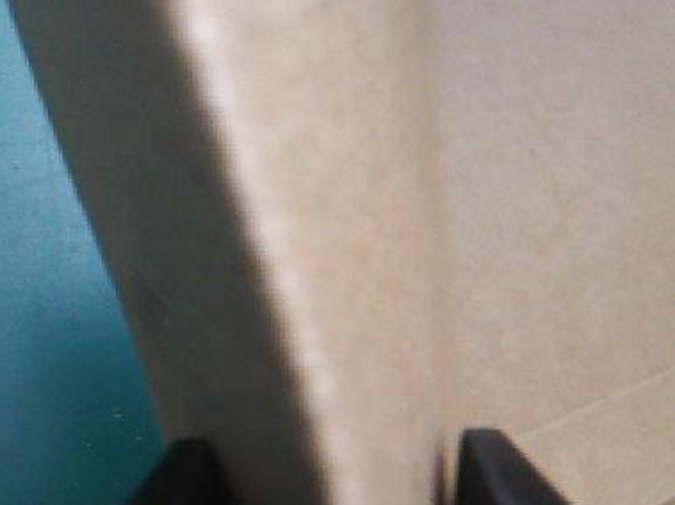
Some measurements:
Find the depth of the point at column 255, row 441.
approx. 10.0cm
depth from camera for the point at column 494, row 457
approx. 10.6cm
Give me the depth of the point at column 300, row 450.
approx. 9.4cm
